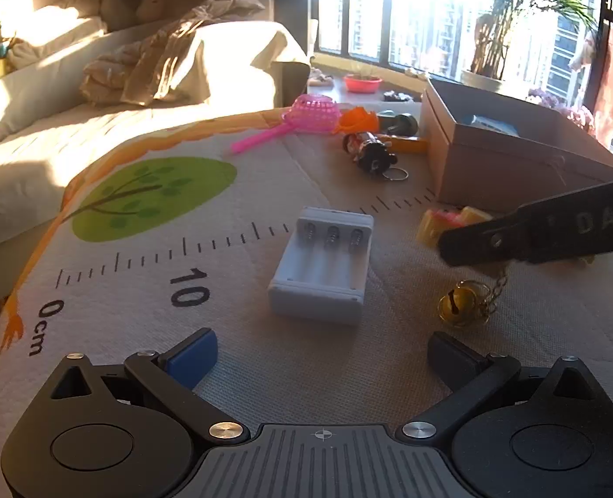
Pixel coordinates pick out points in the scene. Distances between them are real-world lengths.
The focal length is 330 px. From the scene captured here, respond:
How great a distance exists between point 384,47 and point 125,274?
11.066 feet

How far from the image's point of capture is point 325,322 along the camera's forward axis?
16.6 cm

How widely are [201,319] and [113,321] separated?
0.182 ft

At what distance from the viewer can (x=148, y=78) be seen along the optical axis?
0.737 meters

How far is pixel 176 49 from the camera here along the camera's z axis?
704 mm

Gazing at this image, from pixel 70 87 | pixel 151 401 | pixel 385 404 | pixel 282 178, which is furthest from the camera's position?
pixel 70 87

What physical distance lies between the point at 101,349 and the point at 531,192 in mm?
320

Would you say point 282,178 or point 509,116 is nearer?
point 282,178

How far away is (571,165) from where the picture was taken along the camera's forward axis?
19.4 cm

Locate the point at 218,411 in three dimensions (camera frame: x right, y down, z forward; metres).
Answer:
(-0.021, 0.037, 0.067)

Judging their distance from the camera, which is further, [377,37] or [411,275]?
[377,37]

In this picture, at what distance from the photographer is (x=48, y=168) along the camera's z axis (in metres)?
0.655

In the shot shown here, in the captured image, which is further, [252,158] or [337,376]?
[252,158]

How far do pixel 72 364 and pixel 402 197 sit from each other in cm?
24.8

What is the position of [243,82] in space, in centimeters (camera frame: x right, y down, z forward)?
(-17.7, -46.0, 81.4)

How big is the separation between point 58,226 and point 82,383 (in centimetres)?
25.0

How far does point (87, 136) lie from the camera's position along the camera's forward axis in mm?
706

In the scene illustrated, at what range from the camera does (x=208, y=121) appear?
41.8 centimetres

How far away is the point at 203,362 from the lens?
123 millimetres

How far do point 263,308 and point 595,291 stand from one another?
23.5cm

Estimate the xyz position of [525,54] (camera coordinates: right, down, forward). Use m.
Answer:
(1.451, -1.331, 1.543)

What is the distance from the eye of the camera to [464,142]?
21.5 centimetres

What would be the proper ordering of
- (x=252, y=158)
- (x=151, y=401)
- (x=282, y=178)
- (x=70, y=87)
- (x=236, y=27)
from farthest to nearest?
(x=70, y=87) > (x=236, y=27) > (x=252, y=158) > (x=282, y=178) > (x=151, y=401)
